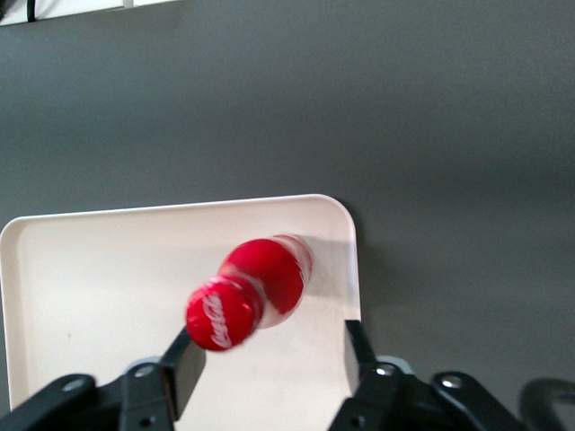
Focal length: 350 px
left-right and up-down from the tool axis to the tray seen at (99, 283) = 18.8 cm left, then 4.1 cm down
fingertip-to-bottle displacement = 0.4 cm left, then 2.8 cm up, then 2.3 cm back
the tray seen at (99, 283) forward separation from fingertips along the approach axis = 19.2 cm
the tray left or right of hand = left
